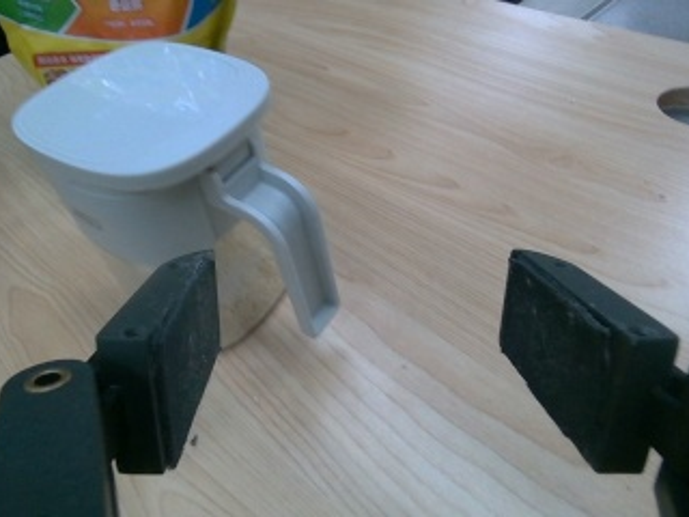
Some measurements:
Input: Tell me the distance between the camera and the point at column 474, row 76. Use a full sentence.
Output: In camera coordinates, the point at column 474, row 76 has a depth of 36.9 centimeters.
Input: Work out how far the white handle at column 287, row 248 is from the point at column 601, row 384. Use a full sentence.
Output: A straight line from the white handle at column 287, row 248 to the point at column 601, row 384 would be 11.1 centimeters long.
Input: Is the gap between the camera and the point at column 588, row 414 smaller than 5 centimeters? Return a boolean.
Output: False
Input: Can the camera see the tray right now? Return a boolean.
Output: False
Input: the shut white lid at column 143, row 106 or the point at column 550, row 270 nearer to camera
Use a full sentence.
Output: For the shut white lid at column 143, row 106 versus the point at column 550, row 270, closer to the camera is the point at column 550, row 270.
